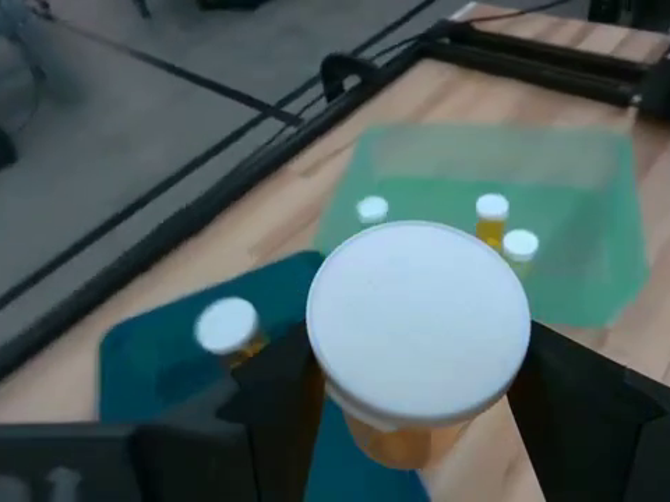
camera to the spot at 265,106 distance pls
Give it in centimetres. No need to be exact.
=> The depth is 241 cm.
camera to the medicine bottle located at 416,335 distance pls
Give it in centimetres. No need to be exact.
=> The depth is 9 cm.
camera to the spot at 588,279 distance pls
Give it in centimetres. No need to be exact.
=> The depth is 38 cm.
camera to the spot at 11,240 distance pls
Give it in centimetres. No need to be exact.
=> The depth is 207 cm.
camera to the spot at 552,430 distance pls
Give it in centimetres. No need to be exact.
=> The depth is 8 cm.
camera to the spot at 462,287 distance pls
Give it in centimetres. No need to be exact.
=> The depth is 9 cm.
